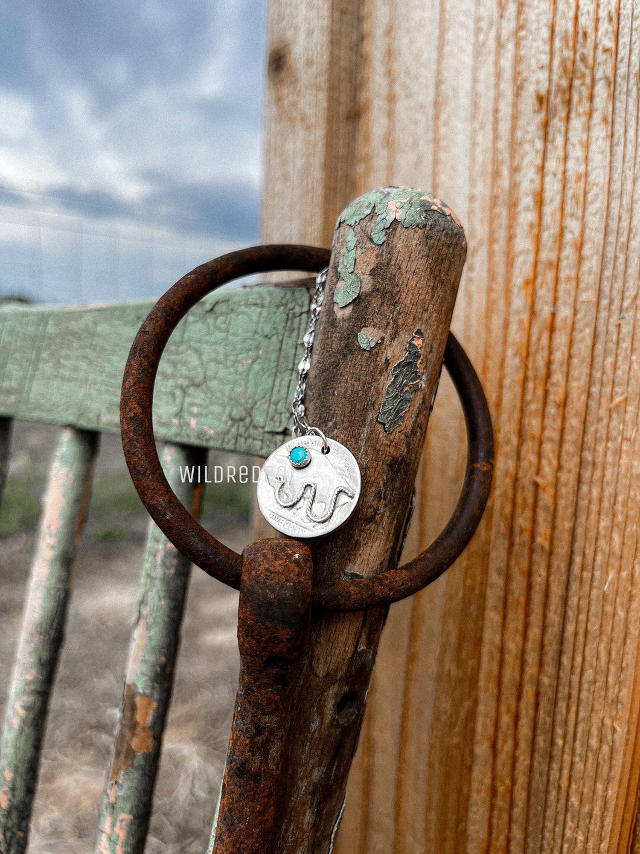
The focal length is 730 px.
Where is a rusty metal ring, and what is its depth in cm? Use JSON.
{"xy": [194, 531], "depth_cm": 16.5}
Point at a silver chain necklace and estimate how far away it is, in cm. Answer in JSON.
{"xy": [307, 462], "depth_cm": 17.9}
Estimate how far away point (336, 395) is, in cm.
18.3
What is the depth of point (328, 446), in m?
0.180
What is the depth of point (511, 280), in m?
0.251
